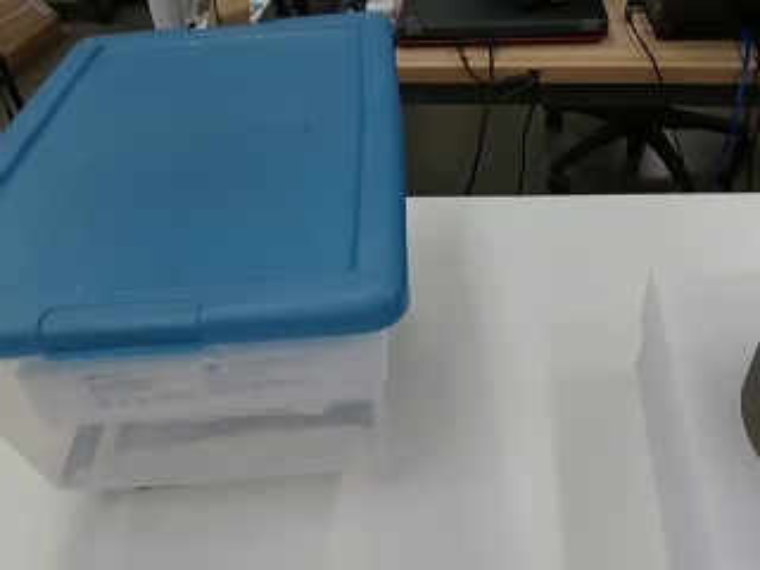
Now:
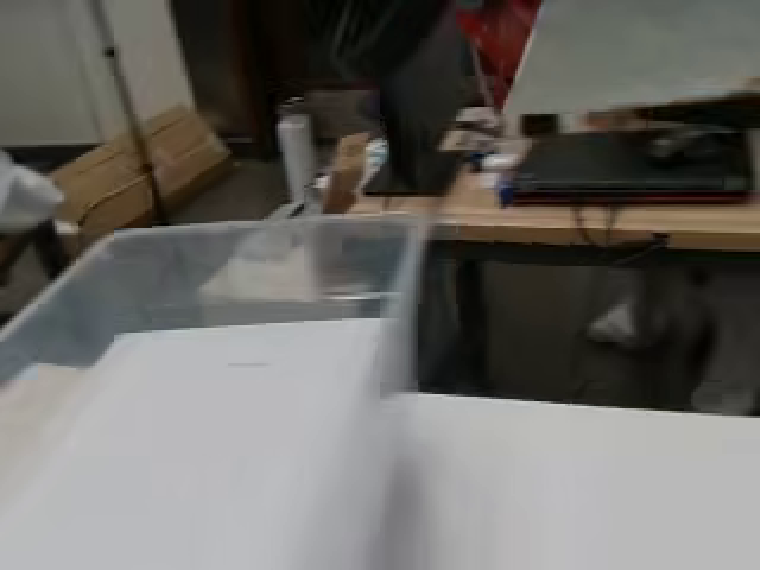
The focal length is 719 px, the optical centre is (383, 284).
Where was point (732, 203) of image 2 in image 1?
[589, 42]
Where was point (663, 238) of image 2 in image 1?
[536, 74]
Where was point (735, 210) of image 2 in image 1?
[591, 47]
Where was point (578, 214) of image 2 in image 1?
[462, 54]
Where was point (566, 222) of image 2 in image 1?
[452, 61]
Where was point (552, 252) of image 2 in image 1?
[440, 91]
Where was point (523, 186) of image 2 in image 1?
[407, 29]
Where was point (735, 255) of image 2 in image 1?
[591, 86]
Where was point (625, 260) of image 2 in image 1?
[503, 94]
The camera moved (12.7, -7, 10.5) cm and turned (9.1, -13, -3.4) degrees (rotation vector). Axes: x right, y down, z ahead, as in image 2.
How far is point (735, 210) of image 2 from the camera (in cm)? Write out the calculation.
Match in image 1: (591, 47)
Lens distortion: small
With the camera's turn undone = (591, 47) rotated by (-9.1, 13, 3.4) degrees = (783, 170)
Parallax in x = 783 − 735 = 48 px
Pixels from centre = 783 − 383 = 400 px
Depth = (focal length × move right − pixels from centre × move ahead) / parallax = (719 × 12.7 − 400 × 10.5) / 48 = (9131.3 − 4200) / 48 = 4931.3 / 48 = 102.7 cm
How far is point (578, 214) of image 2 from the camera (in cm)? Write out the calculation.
Match in image 1: (462, 54)
Lens distortion: small
With the camera's turn undone = (462, 54) rotated by (-9.1, 13, 3.4) degrees = (639, 176)
Parallax in x = 639 − 578 = 61 px
Pixels from centre = 639 − 383 = 256 px
Depth = (focal length × move right − pixels from centre × move ahead) / parallax = (719 × 12.7 − 256 × 10.5) / 61 = (9131.3 − 2688) / 61 = 6443.3 / 61 = 105.6 cm
